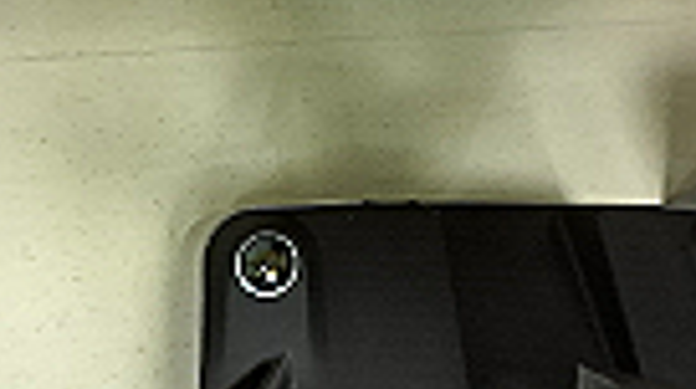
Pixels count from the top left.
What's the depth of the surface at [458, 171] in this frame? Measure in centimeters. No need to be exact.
84 centimeters.
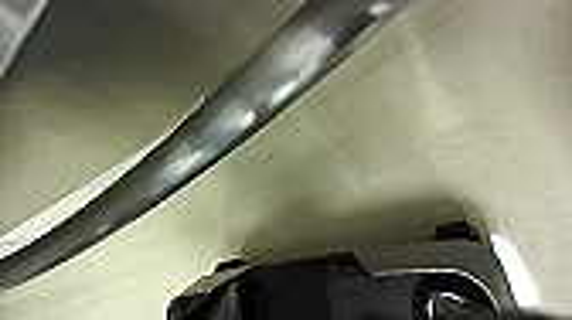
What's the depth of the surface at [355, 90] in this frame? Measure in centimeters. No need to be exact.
81 centimeters.
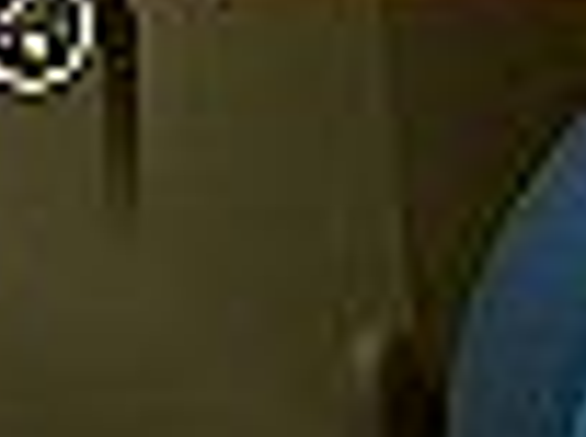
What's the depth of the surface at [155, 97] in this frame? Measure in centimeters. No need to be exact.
50 centimeters.
